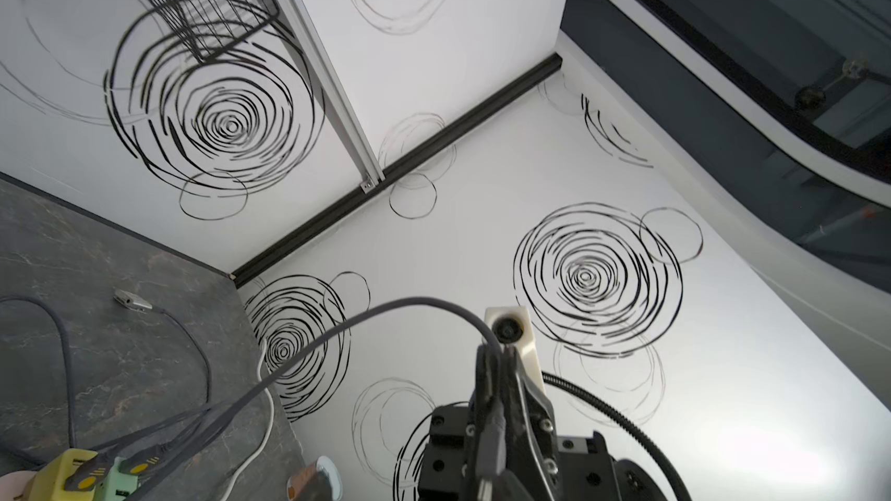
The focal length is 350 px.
How big is the sideways gap from the hand to the plug at (491, 455), and which way?
=> right: 31 mm
The gripper should point straight at the yellow adapter at (58, 487). How far must it move in each in-plane direction?
=> left: 254 mm / down: 146 mm
up or down, end-effector frame, gripper line to the green adapter at (103, 490), how far
=> down: 169 mm
Quick check: fingertips to the green adapter at (103, 490), along the approach axis, how far?
=> 113 mm
How far in front of the tool tip does the yellow adapter at (58, 487) sit along the gripper's axis, ignoring sideways offset?
=> 99 mm
What lateral offset separates the green adapter at (103, 490) from the gripper's fingertips?
=> left: 242 mm
